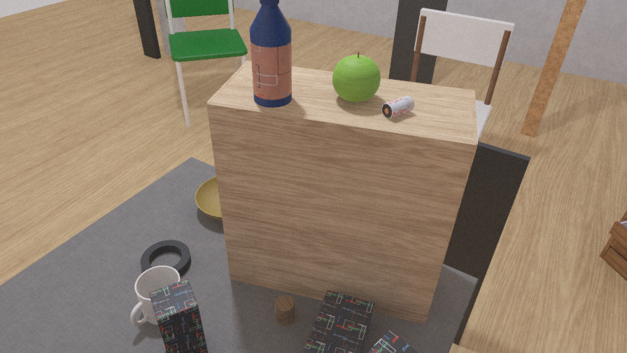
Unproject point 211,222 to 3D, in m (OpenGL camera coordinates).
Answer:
(-0.271, -0.122, -1.194)

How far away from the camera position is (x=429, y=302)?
91.6 centimetres

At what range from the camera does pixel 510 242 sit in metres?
2.08

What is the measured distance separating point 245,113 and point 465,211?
0.83m

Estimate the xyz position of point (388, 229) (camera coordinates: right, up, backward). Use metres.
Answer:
(0.139, -0.098, -0.828)

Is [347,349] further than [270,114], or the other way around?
[347,349]

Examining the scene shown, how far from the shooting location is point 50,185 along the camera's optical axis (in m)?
2.33

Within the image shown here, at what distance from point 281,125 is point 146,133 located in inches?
87.94

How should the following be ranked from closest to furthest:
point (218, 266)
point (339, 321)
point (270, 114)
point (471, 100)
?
point (270, 114)
point (471, 100)
point (339, 321)
point (218, 266)

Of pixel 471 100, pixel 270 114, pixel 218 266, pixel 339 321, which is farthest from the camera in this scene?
pixel 218 266

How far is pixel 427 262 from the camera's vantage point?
0.85 metres

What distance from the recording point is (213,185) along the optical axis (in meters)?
1.27

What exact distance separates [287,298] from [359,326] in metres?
0.16

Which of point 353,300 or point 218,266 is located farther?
point 218,266

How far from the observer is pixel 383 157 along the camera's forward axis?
0.74 meters

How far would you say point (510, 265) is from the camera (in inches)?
77.57

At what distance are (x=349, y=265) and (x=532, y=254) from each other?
57.10 inches

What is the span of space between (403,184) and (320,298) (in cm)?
37.6

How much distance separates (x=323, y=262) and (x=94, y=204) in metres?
1.71

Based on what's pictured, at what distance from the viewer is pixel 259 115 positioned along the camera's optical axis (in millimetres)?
752

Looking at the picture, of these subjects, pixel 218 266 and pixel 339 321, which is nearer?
pixel 339 321

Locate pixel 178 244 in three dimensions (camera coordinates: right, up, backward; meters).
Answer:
(-0.331, -0.167, -1.093)
